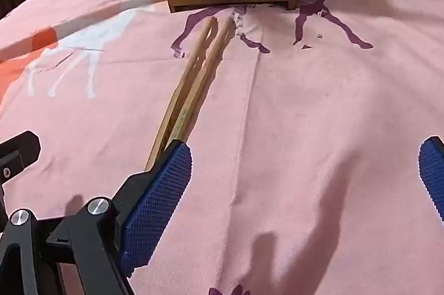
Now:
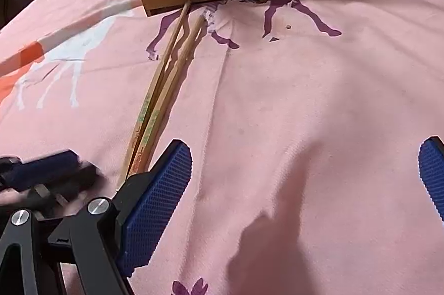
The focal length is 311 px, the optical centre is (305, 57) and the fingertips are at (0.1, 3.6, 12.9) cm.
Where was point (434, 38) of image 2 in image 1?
out of view
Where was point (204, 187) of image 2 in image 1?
[240, 191]
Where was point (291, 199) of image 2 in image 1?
[330, 206]
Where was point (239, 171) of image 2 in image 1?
[275, 176]
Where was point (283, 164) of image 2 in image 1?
[325, 172]
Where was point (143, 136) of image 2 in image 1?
[170, 134]
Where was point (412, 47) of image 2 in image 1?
[439, 64]
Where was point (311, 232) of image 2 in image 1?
[349, 239]
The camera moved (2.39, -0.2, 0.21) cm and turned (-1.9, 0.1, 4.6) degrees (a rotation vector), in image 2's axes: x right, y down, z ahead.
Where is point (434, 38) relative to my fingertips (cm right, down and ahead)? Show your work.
Match in image 1: out of view, so can't triangulate
Depth by eye ~ 22.8 cm
Right of the camera ~ 10.1 cm
Down from the camera ~ -1.5 cm
From the fingertips = (right, down, depth) - fingertips = (10.1, -1.5, 22.8) - (0.1, 3.6, 12.9) = (10.0, -5.1, 9.9) cm
Between the fingers? no
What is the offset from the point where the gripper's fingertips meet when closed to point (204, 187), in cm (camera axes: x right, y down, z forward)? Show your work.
Match in image 1: (240, 191)
Lens distortion: too large to triangulate
Depth by eye ~ 14.9 cm
Right of the camera ~ -5.4 cm
Down from the camera ~ 6.9 cm
From the fingertips = (right, down, depth) - fingertips = (-5.4, 6.9, 14.9) - (0.1, 3.6, 12.9) = (-5.5, 3.3, 2.0) cm
Between the fingers? no
